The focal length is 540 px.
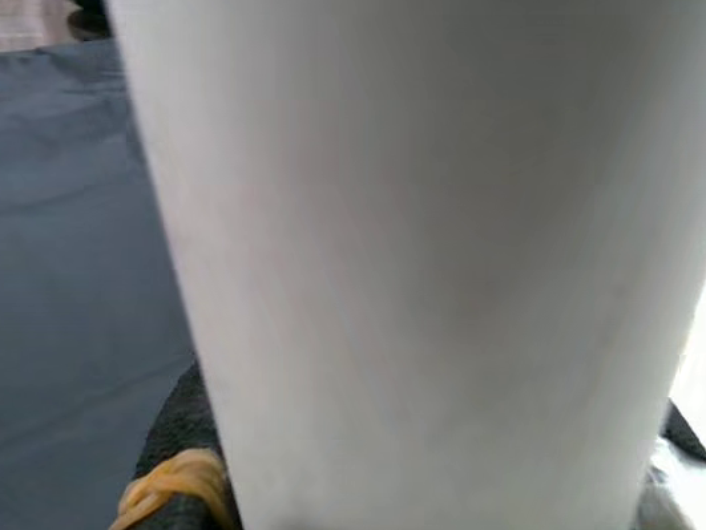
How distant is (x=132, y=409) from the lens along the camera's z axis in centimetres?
23.1

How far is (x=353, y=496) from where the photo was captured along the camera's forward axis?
0.058 metres

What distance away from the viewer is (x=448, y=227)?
43 millimetres

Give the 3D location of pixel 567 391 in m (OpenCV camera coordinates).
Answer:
(0.020, 0.012, 0.052)

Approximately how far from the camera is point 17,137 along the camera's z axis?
36.5 cm

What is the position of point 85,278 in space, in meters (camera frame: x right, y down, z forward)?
(-0.139, 0.007, 0.281)

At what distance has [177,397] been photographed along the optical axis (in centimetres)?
7.6

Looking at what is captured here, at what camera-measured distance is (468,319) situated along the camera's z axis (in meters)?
0.047

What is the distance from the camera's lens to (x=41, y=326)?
0.256 m

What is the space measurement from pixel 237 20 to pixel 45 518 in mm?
217

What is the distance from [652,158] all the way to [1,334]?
0.925 ft

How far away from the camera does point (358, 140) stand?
4.1 cm

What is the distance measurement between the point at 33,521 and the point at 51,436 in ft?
0.107

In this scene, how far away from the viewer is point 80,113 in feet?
1.301

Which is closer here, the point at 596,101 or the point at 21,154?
the point at 596,101

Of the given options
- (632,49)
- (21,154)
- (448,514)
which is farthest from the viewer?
(21,154)

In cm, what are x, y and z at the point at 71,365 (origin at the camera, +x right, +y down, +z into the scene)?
(-12.6, 4.5, 24.3)

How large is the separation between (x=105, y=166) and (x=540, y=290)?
361 millimetres

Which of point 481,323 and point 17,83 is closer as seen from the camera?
point 481,323

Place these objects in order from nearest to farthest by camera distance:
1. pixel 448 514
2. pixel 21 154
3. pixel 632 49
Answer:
pixel 632 49 < pixel 448 514 < pixel 21 154
